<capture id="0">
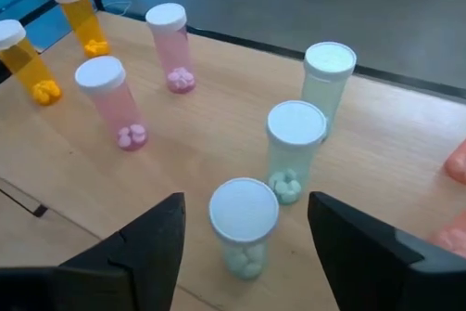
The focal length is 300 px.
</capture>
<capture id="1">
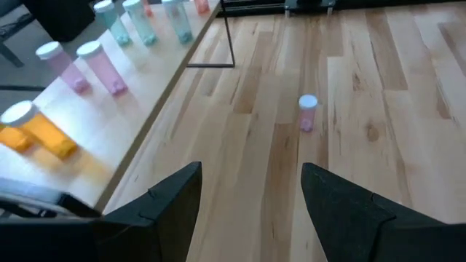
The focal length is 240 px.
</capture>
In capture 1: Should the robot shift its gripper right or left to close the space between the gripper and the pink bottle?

Left

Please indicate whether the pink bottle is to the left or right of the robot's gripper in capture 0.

Left

